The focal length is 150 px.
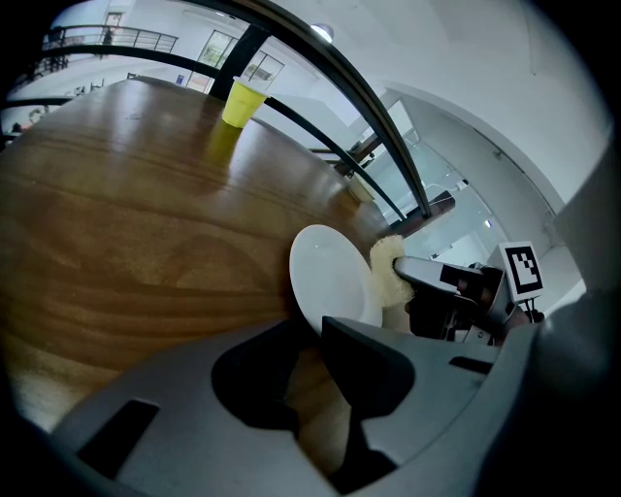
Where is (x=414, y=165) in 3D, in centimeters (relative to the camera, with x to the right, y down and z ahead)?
(55.6, -43.4, 62.4)

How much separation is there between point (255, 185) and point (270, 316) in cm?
14.4

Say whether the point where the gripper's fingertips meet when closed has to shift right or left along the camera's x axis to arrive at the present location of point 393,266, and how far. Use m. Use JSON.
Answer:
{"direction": "right", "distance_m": 0.094}

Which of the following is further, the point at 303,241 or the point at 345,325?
the point at 303,241

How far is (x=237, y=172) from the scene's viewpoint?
15.2 cm

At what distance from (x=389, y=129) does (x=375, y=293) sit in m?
0.63

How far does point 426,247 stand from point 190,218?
11.669 ft

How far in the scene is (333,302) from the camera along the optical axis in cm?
14.7

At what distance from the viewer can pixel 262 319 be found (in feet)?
0.31

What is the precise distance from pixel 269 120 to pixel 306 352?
212.4cm

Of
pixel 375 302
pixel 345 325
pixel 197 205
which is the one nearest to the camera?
pixel 345 325

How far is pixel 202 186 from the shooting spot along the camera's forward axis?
112 mm

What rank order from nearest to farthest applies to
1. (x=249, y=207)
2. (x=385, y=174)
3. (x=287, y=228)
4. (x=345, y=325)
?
(x=345, y=325), (x=249, y=207), (x=287, y=228), (x=385, y=174)

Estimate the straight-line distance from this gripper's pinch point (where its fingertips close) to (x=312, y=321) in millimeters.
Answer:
15

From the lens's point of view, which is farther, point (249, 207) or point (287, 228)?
point (287, 228)

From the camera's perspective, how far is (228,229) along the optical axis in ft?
0.37

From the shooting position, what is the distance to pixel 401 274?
15.4 cm

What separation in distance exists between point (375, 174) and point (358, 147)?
6.262ft

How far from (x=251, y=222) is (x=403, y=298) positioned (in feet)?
0.60

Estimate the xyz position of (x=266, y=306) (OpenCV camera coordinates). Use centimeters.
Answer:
(-3.2, 4.4, 10.3)

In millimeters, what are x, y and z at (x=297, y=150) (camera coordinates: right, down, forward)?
(-32, -247, 337)

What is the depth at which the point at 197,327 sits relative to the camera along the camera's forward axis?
66 millimetres

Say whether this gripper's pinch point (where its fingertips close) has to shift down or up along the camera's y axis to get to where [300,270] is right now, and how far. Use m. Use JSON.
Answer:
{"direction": "up", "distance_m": 0.032}

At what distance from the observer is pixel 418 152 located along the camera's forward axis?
2750 mm

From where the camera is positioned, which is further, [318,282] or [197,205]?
[318,282]

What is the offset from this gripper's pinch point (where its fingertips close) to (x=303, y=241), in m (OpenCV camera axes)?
(-0.015, -0.060, 0.042)

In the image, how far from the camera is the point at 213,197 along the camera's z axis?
11.6cm
